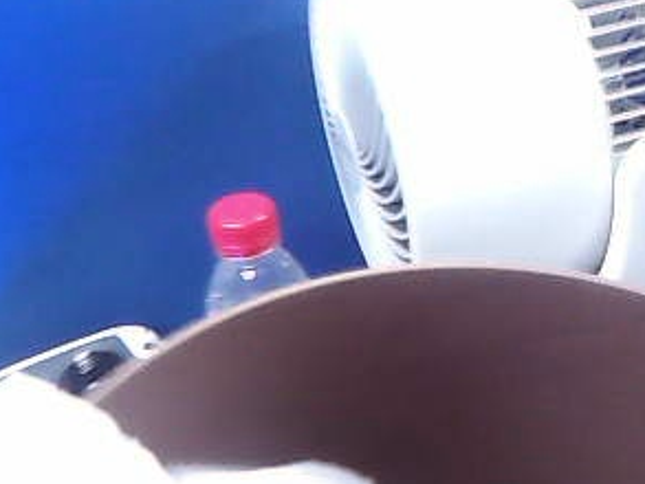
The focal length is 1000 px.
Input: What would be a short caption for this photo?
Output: Bottle and white appliance behind a brown rim
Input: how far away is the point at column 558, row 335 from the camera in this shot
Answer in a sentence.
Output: The distance from the camera to the point at column 558, row 335 is 10.4 in.
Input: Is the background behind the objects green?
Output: No, the background is blue.
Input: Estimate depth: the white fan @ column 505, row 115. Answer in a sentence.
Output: The white fan @ column 505, row 115 lies at roughly 17.6 in from the camera.
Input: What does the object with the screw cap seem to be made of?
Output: It seems to be made of clear plastic.
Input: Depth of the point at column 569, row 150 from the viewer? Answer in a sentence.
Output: The depth at the point at column 569, row 150 is 17.9 in.
